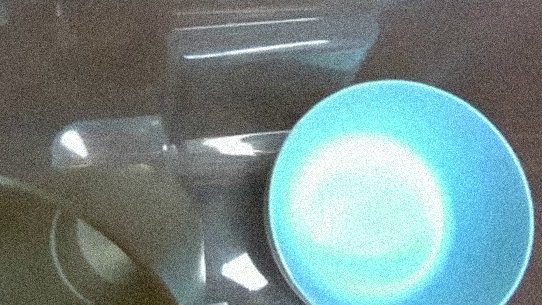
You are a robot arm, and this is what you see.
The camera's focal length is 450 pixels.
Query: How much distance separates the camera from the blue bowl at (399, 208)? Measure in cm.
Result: 24.6
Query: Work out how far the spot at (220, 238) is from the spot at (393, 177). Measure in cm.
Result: 10.1
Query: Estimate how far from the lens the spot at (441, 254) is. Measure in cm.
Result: 24.4
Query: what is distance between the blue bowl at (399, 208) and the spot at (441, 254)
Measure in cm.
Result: 3.1
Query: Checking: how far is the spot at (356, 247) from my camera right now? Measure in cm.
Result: 24.0
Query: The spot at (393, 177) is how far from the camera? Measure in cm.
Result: 24.8
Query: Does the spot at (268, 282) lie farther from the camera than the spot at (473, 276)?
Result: Yes.
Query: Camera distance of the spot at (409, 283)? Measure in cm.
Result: 23.9
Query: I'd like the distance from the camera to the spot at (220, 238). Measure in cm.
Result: 26.2
